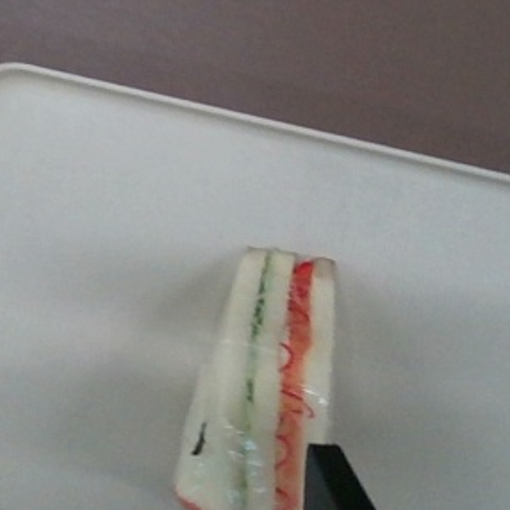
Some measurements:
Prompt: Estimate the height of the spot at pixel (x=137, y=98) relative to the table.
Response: About 0.0 cm.

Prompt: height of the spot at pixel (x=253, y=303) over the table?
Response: About 3.4 cm.

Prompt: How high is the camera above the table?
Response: About 36.0 cm.

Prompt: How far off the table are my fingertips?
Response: About 20.6 cm.

